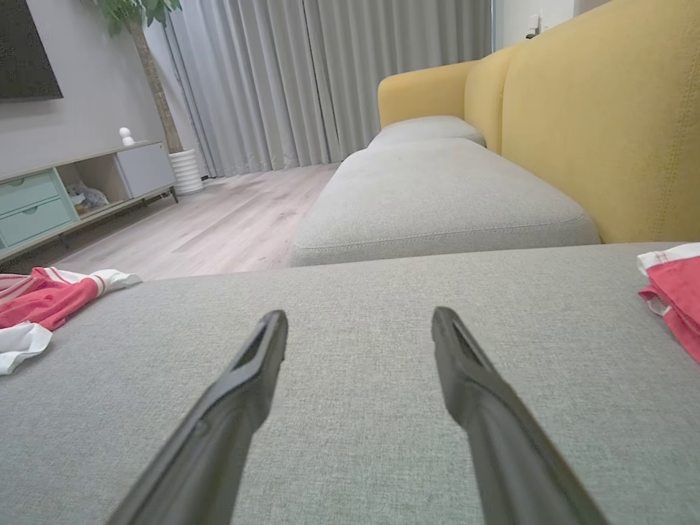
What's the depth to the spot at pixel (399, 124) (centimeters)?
245.4cm
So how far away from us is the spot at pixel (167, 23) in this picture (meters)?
3.527m
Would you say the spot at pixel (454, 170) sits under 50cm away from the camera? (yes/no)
no
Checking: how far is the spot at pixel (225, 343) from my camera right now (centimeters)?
31.3cm
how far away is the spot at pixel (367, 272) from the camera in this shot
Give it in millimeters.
419mm
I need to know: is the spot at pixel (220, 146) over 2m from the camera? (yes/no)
yes
